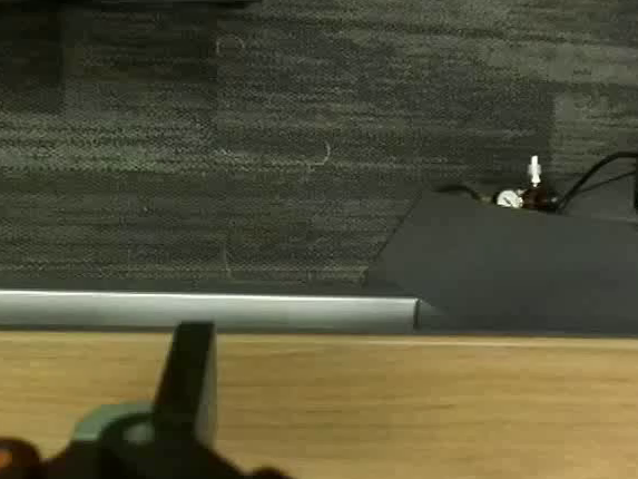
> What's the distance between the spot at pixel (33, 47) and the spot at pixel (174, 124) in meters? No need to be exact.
0.2 meters
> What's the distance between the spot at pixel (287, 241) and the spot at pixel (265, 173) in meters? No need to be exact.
0.1 meters
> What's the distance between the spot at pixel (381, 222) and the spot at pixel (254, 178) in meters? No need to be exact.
0.2 meters
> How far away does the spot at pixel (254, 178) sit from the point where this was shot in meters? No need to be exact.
1.3 meters
